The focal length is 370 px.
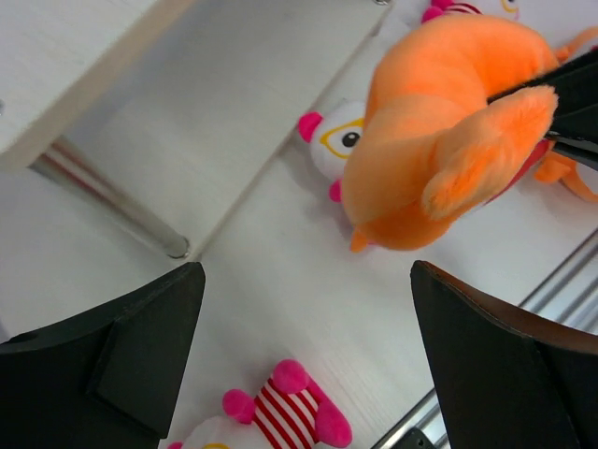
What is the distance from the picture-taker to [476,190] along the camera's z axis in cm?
12.0

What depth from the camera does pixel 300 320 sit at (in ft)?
1.534

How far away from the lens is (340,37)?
1.675ft

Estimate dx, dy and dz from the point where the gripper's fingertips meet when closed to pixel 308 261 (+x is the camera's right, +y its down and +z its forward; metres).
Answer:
(0.006, 0.029, 0.339)

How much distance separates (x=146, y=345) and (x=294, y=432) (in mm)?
333

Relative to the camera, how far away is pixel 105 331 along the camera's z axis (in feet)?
0.265

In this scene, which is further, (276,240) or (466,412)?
(276,240)

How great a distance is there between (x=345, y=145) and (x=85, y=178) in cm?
30.4

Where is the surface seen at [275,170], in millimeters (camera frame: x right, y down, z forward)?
(-41, -78, 521)

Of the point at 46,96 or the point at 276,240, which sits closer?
the point at 46,96

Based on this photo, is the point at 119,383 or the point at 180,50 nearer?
the point at 119,383

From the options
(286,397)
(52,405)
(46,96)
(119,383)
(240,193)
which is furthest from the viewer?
(240,193)

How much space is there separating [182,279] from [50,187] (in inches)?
19.40

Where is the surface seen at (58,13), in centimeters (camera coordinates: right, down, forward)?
(-11.3, -9.7, 16.6)

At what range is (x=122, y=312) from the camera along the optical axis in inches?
3.62

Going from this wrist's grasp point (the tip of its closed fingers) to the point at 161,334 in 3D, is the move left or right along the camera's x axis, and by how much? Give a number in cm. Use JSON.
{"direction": "left", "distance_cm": 4.4}

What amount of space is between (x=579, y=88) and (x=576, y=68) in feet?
0.036

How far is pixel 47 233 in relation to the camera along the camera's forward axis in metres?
0.486

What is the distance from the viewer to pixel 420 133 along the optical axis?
16.8 cm

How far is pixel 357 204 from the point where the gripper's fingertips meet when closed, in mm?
49

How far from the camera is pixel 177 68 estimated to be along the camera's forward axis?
1.602 feet

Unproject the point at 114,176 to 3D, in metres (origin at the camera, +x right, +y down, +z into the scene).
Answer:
(-0.232, -0.060, 0.443)

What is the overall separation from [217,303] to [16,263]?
27.1cm

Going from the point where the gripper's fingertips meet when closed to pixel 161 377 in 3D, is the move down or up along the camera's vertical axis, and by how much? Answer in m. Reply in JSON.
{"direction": "down", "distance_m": 0.026}

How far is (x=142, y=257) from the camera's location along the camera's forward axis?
1.580 feet

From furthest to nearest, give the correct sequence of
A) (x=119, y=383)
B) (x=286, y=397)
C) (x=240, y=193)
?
1. (x=240, y=193)
2. (x=286, y=397)
3. (x=119, y=383)

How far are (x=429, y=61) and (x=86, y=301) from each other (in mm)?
477
